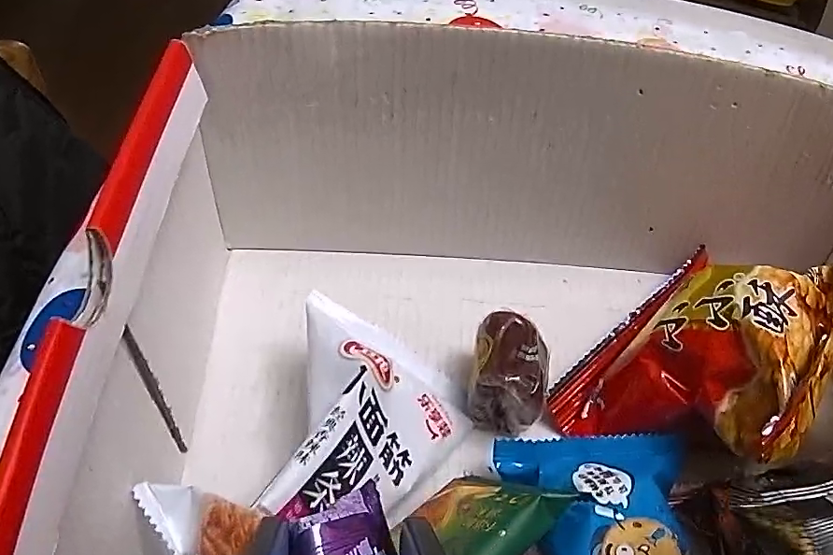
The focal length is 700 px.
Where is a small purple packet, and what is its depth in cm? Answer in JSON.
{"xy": [337, 553], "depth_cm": 14.3}
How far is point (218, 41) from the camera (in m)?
0.21
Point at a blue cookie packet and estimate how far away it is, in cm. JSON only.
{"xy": [612, 521], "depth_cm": 18.9}
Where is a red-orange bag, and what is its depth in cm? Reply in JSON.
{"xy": [724, 353], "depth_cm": 19.3}
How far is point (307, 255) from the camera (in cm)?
29.6
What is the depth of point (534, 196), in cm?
25.9
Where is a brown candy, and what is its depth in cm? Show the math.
Position in the image: (508, 372)
Opposite edges: (472, 367), (548, 378)
Size in pixels = sqrt((548 - 472)^2 + (378 - 367)^2) = 77 px
Real size: about 2.6 cm
Depth = focal length * real size / size in pixels = 700 * 2.6 / 77 = 23.6 cm
